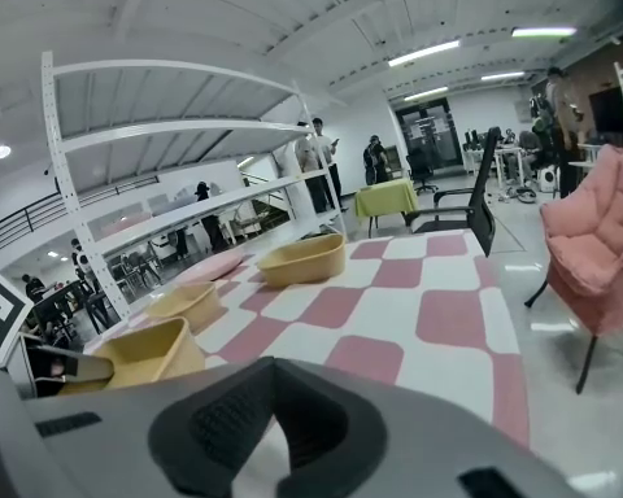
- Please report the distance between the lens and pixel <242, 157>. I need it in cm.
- 182.9 centimetres
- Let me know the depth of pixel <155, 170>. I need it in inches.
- 42.8 inches
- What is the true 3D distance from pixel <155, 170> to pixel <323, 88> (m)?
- 4.076 metres
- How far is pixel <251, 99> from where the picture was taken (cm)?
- 149.5 centimetres
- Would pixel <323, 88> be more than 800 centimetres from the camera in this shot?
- no
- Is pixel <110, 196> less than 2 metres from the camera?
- no
